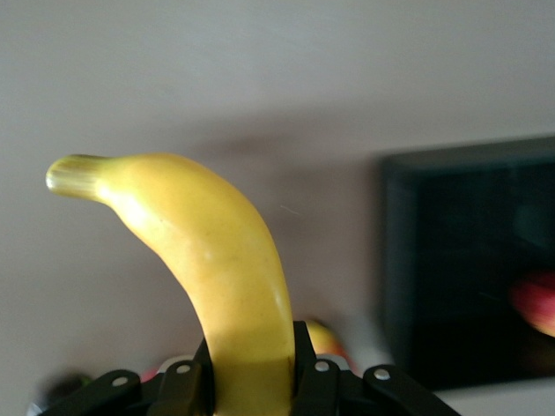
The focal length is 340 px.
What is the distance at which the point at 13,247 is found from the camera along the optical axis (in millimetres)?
366

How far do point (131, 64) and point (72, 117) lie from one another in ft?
0.250

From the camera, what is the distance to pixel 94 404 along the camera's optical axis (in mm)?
97

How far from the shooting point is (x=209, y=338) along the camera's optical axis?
122mm

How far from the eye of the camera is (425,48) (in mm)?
311

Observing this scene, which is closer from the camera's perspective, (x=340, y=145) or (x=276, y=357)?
(x=276, y=357)

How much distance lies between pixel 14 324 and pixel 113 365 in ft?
0.404

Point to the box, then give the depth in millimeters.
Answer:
[410, 278], 404 millimeters

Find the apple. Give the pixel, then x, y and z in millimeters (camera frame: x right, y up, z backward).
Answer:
[538, 305], at (301, -112, -386)

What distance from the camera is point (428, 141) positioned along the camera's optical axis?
34.5 centimetres

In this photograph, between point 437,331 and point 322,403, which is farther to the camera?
point 437,331

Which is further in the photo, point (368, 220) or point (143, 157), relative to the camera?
point (368, 220)

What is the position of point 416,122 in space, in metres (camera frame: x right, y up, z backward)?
(0.138, 0.084, -0.337)

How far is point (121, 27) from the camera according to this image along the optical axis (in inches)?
11.55

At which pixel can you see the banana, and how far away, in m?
(218, 269), 0.115 m

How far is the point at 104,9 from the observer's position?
0.943 ft

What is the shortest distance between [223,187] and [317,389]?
7.5 cm

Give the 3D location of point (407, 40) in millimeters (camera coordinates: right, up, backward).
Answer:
(118, 152, -308)

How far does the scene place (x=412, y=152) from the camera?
345mm

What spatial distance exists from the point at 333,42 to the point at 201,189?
245mm
